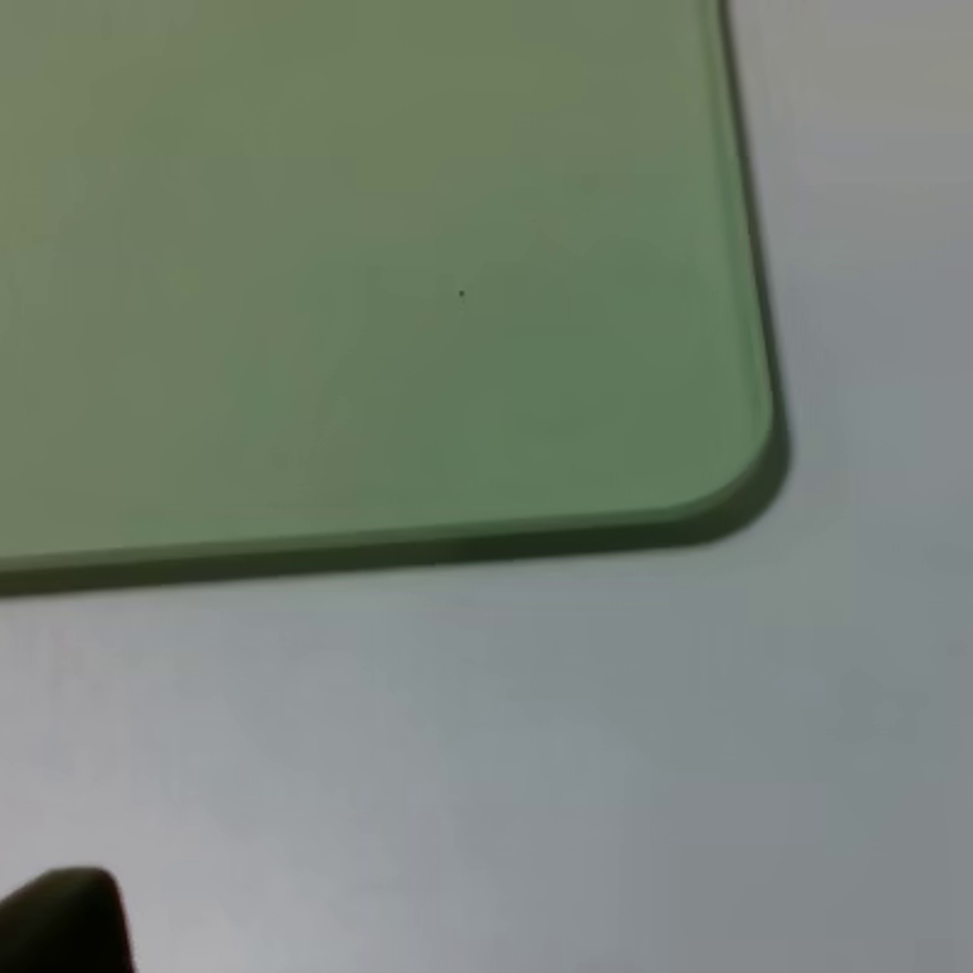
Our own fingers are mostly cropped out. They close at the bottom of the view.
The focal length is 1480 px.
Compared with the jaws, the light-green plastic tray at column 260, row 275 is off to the left.
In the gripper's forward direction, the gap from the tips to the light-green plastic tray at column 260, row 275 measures 0.330 m.
